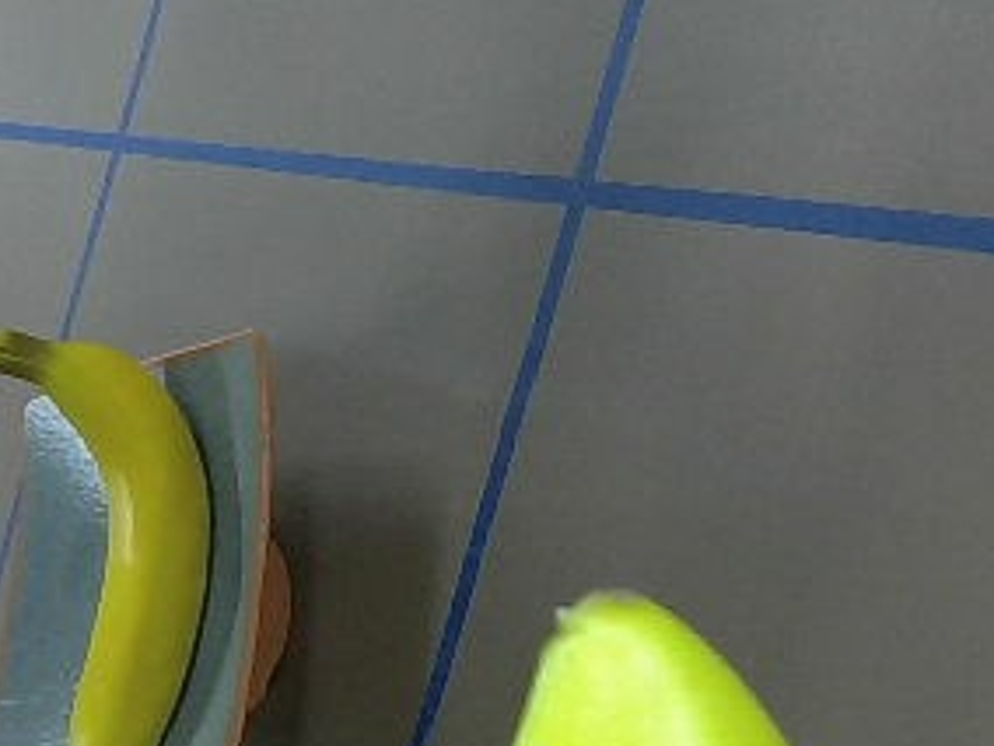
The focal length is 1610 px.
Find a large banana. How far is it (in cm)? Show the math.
Location: (134, 436)
Endpoints: (76, 340), (162, 737)
Apparent size = √((162 - 76)² + (737 - 340)²) = 406 px
True size ≈ 16.4 cm
Distance = focal length · true size / apparent size = 1610 · 16.4 / 406 = 65.0 cm
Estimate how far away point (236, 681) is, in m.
0.61
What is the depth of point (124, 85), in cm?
93.7
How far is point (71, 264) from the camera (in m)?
0.94
